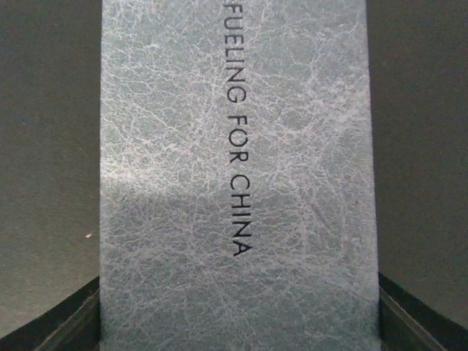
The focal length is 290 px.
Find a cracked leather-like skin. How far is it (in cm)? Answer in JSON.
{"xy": [301, 290], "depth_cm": 6.4}
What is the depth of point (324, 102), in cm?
6.7
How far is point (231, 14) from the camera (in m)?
0.068
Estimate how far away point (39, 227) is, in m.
0.100
